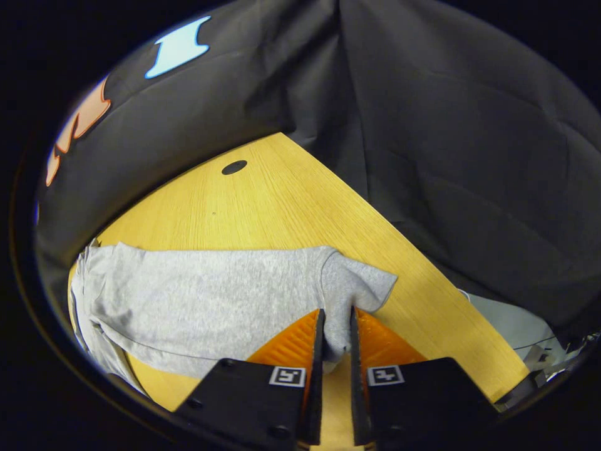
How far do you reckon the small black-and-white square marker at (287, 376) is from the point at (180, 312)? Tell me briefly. ~154 mm
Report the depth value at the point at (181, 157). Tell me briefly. Close to 433 mm.
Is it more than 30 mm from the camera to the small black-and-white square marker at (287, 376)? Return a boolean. true
